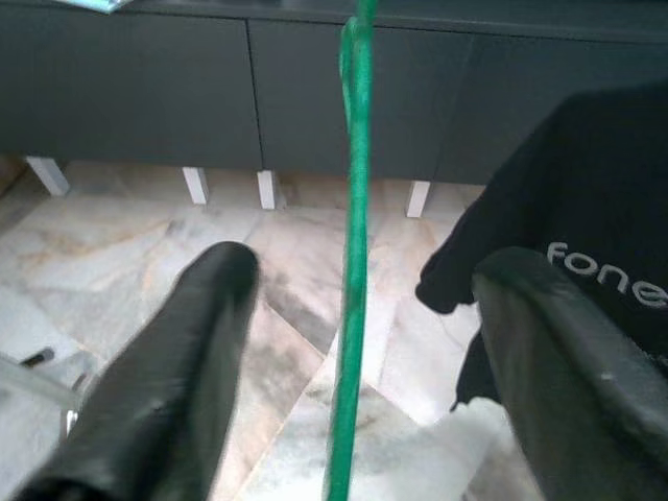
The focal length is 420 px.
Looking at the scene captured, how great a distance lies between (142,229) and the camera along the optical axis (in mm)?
1102

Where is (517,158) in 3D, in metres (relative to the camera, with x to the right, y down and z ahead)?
(0.157, -0.081, 0.352)

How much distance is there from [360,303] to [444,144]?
0.814 metres

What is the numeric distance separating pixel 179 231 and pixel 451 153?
715 millimetres

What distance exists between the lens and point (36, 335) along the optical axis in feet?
2.960

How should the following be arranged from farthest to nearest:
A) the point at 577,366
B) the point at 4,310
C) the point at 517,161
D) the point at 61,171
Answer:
1. the point at 61,171
2. the point at 4,310
3. the point at 517,161
4. the point at 577,366

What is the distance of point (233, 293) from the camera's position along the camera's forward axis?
0.264 ft

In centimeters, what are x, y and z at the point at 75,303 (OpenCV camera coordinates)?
(-59.6, 11.6, 95.6)

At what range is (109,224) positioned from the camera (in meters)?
1.104

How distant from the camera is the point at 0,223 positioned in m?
1.077

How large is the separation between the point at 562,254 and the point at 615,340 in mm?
345

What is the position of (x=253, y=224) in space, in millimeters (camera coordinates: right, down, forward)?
(-215, -75, 1121)

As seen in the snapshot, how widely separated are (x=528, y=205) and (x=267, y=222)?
838 mm

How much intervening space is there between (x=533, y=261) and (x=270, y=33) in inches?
28.07

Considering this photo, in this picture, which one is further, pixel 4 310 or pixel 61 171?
pixel 61 171

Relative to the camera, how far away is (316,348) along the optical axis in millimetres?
900

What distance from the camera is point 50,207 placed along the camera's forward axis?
3.694 feet

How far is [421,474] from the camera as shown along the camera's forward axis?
75.5cm

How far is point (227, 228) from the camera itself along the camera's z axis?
111.2 cm

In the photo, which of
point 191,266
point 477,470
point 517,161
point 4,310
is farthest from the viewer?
point 4,310

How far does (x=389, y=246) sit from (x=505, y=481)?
565mm
